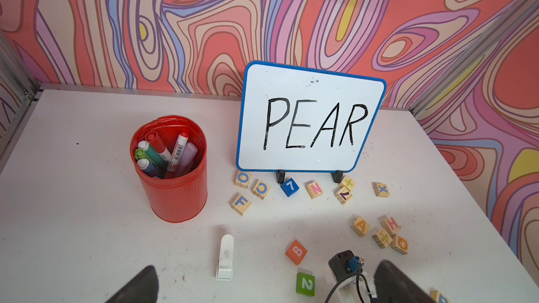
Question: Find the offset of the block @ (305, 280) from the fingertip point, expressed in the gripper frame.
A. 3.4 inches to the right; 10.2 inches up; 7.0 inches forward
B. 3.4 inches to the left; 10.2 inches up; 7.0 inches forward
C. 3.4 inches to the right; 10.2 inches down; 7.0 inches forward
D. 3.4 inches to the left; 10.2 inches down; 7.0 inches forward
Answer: C

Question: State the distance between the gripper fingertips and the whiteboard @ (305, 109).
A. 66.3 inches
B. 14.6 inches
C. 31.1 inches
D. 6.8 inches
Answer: B

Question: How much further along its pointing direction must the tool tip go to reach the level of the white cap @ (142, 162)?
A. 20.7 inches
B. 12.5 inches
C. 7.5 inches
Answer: C

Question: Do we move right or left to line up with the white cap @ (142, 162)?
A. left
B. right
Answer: A

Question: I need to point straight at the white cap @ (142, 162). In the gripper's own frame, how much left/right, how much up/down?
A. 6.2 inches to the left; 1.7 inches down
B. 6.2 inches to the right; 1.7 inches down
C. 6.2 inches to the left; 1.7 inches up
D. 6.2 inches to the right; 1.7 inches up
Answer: A

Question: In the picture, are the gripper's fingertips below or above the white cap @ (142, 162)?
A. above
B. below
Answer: B

